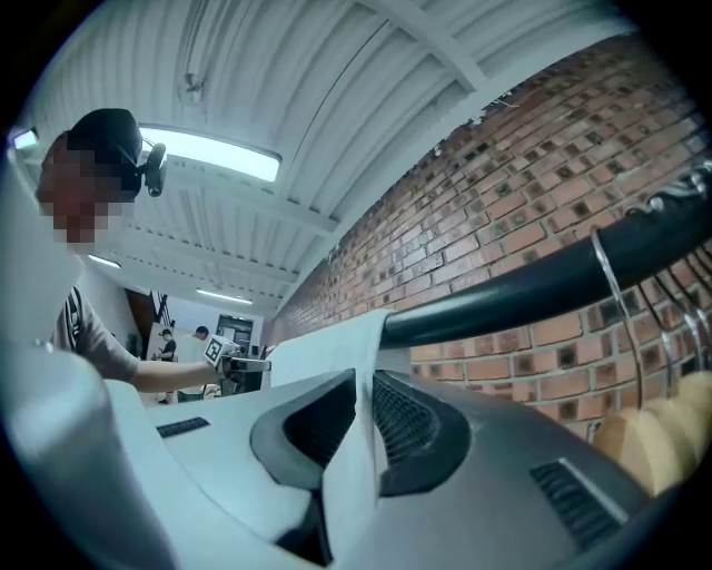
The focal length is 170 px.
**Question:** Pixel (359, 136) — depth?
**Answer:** 98.4 cm

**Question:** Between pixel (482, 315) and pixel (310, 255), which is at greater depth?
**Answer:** Pixel (310, 255)

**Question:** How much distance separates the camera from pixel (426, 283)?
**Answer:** 57.5 cm

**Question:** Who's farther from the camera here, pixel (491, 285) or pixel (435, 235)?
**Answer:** Pixel (435, 235)

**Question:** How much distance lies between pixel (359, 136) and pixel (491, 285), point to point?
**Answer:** 143.7 cm

